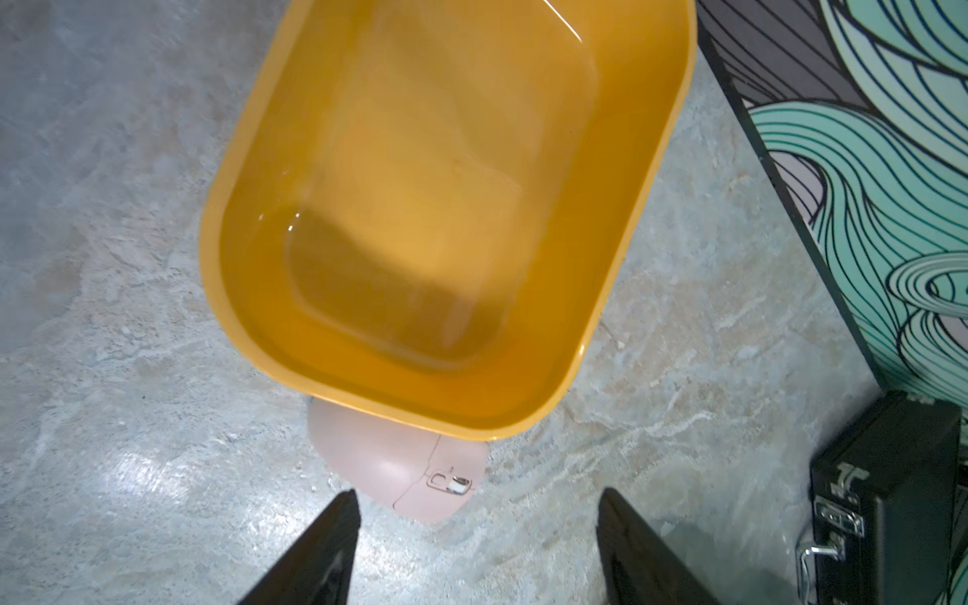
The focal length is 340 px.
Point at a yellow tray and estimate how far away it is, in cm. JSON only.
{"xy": [428, 192], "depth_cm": 19.4}
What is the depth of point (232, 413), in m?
0.172
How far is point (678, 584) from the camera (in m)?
0.062
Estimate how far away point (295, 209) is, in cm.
16.7
